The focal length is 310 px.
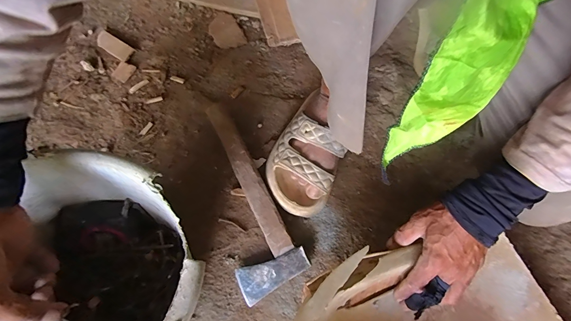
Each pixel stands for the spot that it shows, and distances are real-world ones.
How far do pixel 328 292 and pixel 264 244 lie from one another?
15.6 cm

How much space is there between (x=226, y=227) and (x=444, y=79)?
0.399m

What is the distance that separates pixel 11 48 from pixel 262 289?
0.378 m

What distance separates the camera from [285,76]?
24.93 inches

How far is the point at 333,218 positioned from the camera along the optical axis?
0.501 m

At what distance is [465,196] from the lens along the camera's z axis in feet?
1.077

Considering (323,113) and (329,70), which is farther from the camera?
(323,113)

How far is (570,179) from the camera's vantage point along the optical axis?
0.305 m

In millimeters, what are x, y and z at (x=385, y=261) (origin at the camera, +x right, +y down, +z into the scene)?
(121, 123, 374)

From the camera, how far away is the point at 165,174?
1.766ft

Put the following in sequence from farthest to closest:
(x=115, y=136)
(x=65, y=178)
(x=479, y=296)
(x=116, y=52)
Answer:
(x=116, y=52), (x=115, y=136), (x=479, y=296), (x=65, y=178)

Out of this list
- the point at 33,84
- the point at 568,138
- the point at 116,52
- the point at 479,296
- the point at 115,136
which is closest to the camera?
the point at 33,84

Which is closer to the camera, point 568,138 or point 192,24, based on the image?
point 568,138

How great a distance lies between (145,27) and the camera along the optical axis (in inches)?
26.46

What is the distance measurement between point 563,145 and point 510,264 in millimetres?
198

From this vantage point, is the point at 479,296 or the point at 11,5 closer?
the point at 11,5

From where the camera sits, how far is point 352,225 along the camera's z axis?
49.8 centimetres

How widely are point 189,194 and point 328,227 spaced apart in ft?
0.760

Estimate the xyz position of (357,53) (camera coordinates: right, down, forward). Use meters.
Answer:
(0.054, -0.080, 0.234)

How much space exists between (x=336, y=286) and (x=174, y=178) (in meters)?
0.324

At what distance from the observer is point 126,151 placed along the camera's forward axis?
562 millimetres

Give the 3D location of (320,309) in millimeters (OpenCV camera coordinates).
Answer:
(39, 163, 339)

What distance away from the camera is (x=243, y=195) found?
0.510 meters
